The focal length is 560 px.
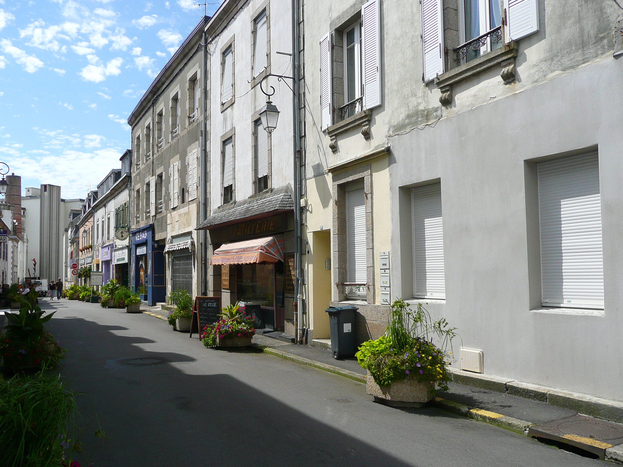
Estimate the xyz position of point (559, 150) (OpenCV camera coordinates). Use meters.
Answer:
(3.02, -1.02, 6.84)

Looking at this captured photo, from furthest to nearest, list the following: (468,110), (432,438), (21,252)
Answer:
1. (21,252)
2. (468,110)
3. (432,438)

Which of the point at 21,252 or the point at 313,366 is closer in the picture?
the point at 313,366

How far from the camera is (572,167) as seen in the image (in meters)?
7.01

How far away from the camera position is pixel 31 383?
10.3 ft

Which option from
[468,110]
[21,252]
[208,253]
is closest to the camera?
[468,110]

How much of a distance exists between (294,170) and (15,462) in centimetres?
1055

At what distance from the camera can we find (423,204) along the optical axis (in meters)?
9.55

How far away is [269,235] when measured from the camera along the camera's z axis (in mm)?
14340

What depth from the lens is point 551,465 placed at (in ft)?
15.7

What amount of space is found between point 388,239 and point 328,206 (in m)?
2.22

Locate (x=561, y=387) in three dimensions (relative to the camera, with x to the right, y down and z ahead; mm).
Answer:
(2992, 1844, 6712)

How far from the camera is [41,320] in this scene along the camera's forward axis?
9.19 m

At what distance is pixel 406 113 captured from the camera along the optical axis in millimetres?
9575

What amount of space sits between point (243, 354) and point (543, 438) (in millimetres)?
7006

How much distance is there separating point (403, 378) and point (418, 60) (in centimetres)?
538

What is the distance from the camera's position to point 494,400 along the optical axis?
6.90 metres

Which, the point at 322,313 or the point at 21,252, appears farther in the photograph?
the point at 21,252

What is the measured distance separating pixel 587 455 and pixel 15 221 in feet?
231

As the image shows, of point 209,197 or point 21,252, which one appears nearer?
point 209,197

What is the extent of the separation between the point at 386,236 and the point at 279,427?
16.2ft

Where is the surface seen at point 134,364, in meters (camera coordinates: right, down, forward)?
(-3.20, 2.38, 10.01)

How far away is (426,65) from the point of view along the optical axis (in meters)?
9.03
